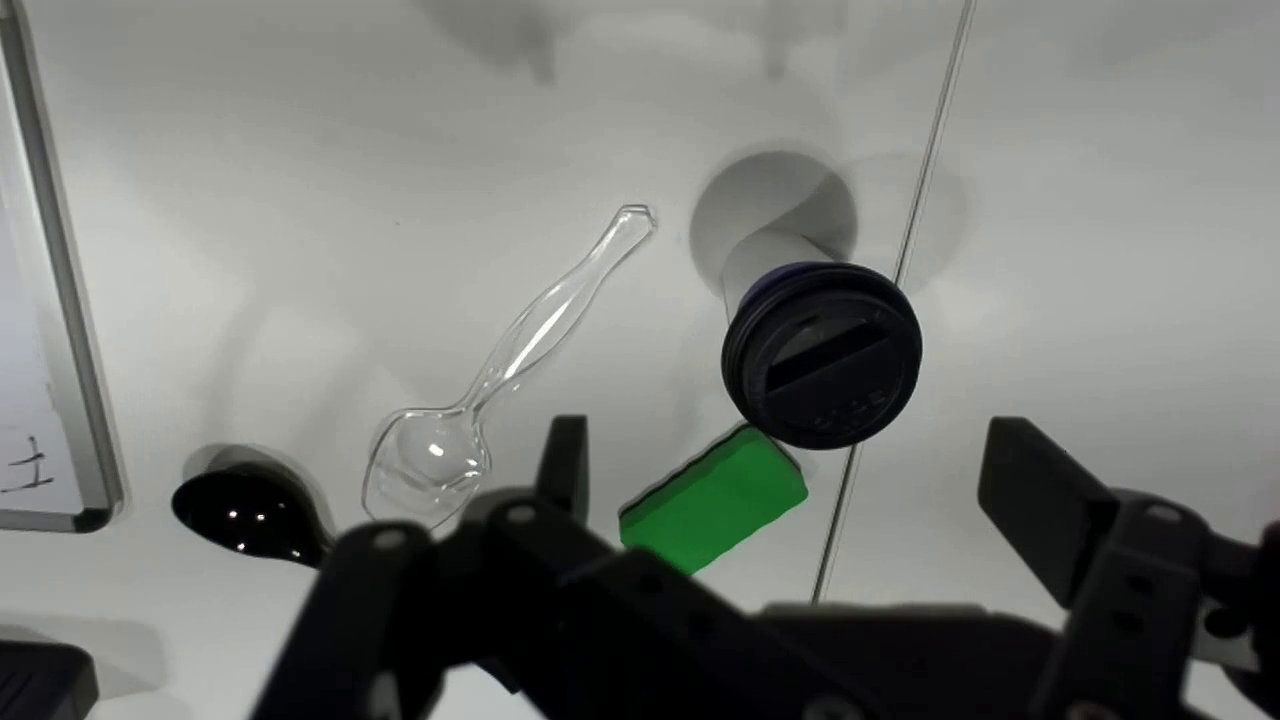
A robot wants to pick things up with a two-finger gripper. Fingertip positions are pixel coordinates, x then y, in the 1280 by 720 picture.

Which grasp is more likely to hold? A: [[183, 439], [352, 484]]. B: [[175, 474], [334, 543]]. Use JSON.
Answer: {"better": "B", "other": "slips"}

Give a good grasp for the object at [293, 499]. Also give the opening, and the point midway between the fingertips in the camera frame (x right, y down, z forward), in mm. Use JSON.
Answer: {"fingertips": [[173, 481], [338, 525]], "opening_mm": 87, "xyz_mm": [-215, 78, 407]}

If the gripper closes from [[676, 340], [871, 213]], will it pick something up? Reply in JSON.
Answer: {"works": false, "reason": "slips"}

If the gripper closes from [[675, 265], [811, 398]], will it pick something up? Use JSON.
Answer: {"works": false, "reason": "finger_hits_object"}

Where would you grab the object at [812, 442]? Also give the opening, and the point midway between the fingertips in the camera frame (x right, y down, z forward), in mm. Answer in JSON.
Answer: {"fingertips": [[715, 392], [904, 275]], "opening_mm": 90, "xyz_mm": [67, -11, 303]}

